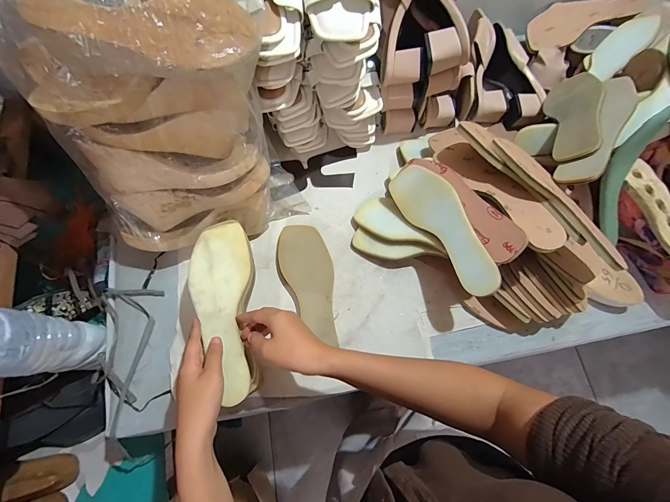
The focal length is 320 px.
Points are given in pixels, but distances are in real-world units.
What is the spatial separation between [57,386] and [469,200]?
2.330ft

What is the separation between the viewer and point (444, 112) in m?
0.645

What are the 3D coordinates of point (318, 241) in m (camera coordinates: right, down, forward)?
(-0.027, -0.016, 0.547)

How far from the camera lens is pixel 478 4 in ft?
2.135

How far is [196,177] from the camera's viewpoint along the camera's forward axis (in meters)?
0.447

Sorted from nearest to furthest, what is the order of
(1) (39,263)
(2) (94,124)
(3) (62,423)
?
(2) (94,124), (3) (62,423), (1) (39,263)

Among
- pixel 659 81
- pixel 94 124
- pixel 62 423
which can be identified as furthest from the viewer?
pixel 62 423

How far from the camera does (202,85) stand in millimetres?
362

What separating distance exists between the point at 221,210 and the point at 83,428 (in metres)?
0.478

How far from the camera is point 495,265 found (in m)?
0.438

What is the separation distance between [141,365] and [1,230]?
30.9 centimetres

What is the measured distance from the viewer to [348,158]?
64.1 cm

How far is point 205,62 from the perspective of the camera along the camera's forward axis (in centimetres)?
34.3

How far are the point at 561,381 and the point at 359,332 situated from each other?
40.54 inches

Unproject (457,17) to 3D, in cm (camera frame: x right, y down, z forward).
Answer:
(18.5, -35.4, 48.3)

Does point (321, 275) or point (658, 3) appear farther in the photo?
point (658, 3)

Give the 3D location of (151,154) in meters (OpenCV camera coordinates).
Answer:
(-0.237, -0.125, 0.414)

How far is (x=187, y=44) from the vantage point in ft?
1.090

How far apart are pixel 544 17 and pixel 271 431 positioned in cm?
136.3

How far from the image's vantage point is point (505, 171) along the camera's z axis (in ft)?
1.518

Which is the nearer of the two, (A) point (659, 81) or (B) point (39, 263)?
(A) point (659, 81)

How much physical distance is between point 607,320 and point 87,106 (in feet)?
2.608

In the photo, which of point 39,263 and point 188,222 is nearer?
point 188,222
